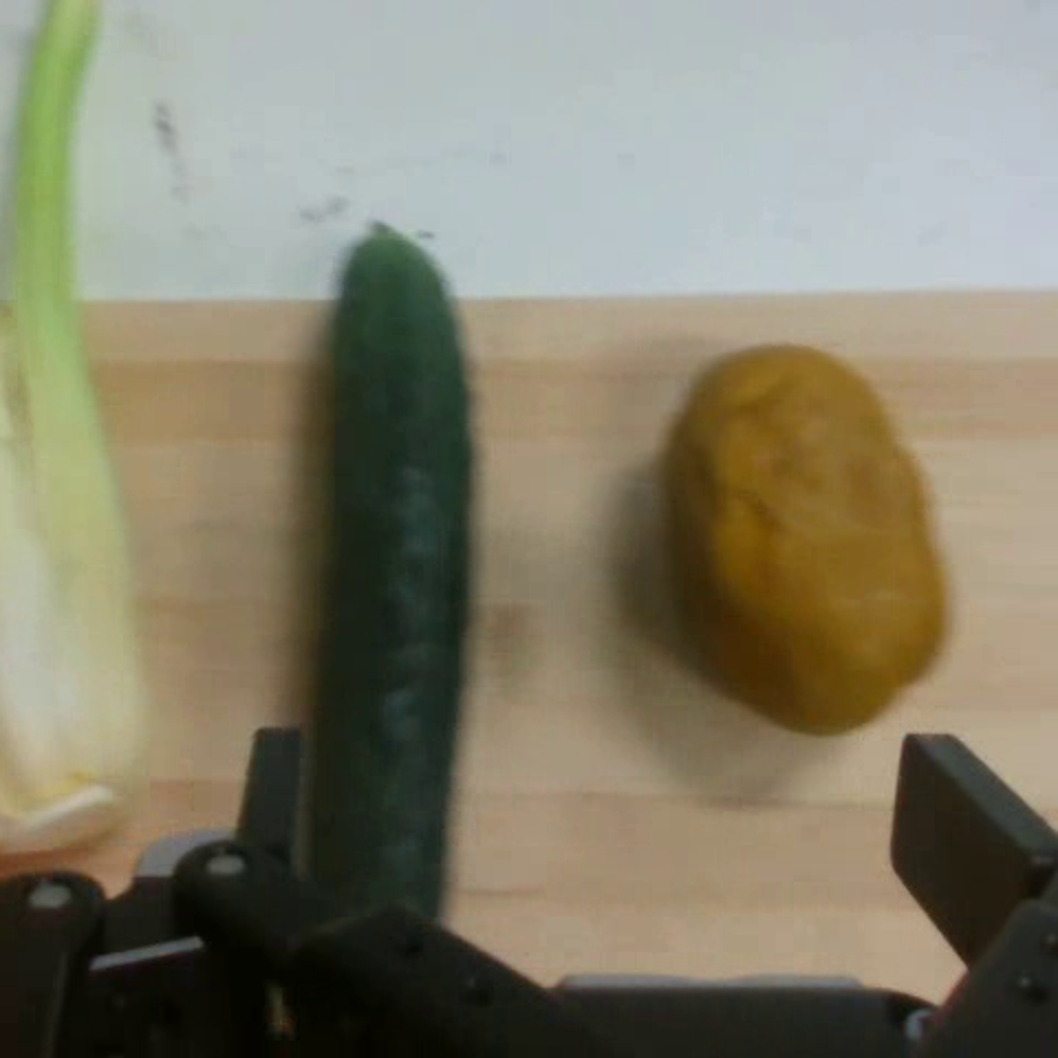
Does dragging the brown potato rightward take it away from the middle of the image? yes
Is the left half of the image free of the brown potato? yes
